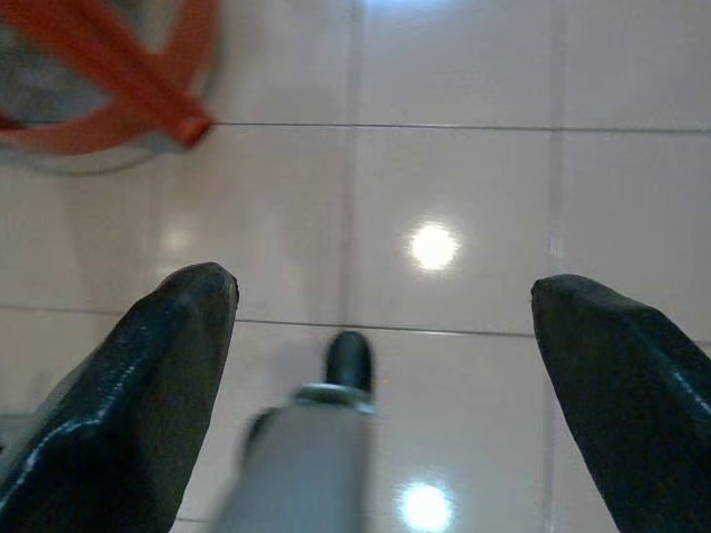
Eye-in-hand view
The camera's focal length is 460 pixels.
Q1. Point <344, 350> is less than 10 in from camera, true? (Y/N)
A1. N

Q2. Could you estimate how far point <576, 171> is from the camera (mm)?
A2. Around 659 mm.

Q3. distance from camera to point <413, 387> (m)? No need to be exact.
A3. Looks like 0.64 m.

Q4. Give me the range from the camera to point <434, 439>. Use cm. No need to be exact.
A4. 63 cm from the camera.

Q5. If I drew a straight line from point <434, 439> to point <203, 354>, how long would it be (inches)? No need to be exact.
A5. ~24 in

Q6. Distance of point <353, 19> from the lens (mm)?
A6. Around 686 mm.

